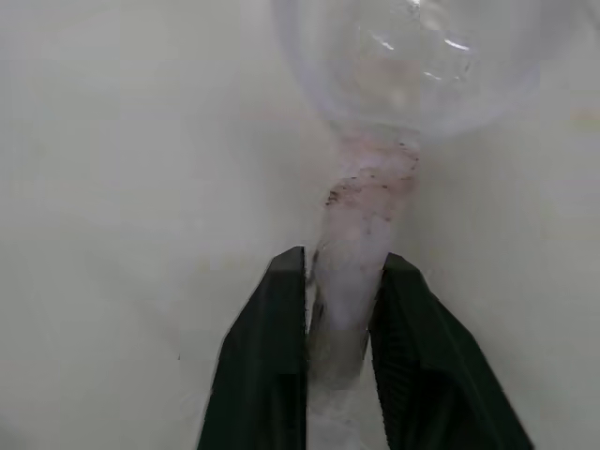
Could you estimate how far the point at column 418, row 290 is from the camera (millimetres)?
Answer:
71
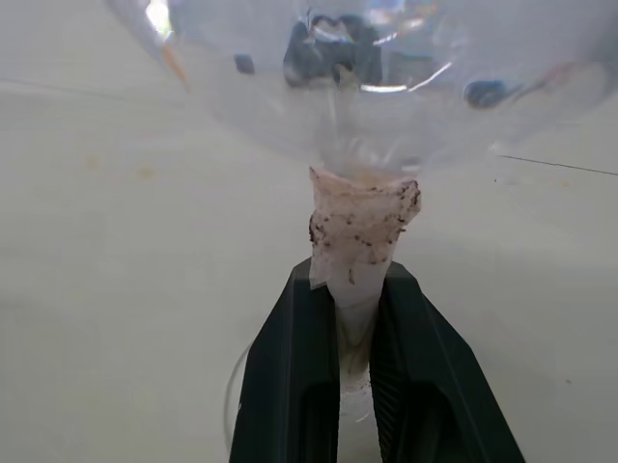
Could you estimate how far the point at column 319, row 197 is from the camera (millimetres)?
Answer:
66
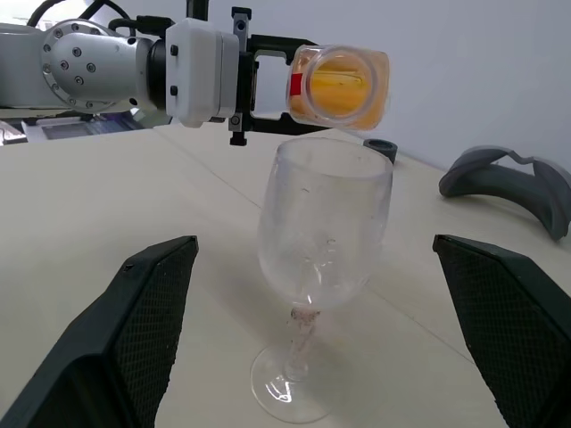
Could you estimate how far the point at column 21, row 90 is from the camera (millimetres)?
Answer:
226
